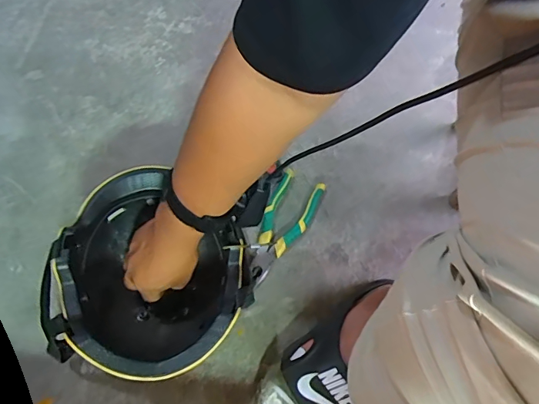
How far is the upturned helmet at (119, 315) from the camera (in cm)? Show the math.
Opposite edges: (141, 166), (141, 381)
True size parallel to the image plane ≈ 27.0 cm
Apparent size = 381 - 166 = 215 px
Focal length ≈ 430 px
Distance = focal length * true size / apparent size = 430 * 27.0 / 215 = 54.0 cm
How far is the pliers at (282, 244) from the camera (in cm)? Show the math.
Opposite edges: (293, 177), (249, 277)
True size parallel to the image plane ≈ 16.8 cm
Apparent size = sqrt((293 - 249)^2 + (277 - 177)^2) = 109 px
Distance = focal length * true size / apparent size = 430 * 16.8 / 109 = 66.3 cm
